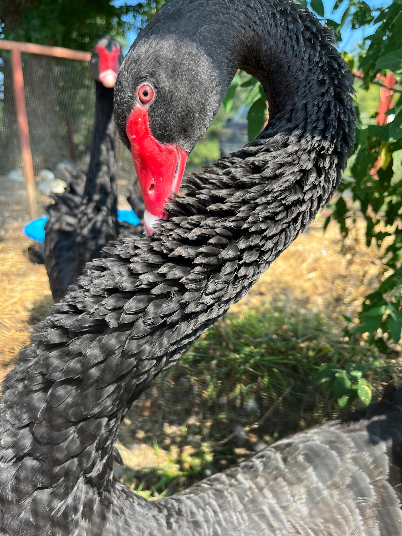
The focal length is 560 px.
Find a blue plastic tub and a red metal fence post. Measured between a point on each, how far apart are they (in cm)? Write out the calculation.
Blue plastic tub: at (41, 222), depth: about 379.9 cm
Red metal fence post: at (24, 133), depth: about 401.6 cm
Difference in the image plane: about 68.6 cm
Depth difference = 401.6 - 379.9 = 21.7 cm
Straight-line distance = sqrt(difference in the image plane^2 + depth difference^2) = sqrt(68.6^2 + 21.7^2) = 72.0 cm
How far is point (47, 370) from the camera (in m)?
1.326
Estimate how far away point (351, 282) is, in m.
3.301
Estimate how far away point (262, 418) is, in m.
2.172
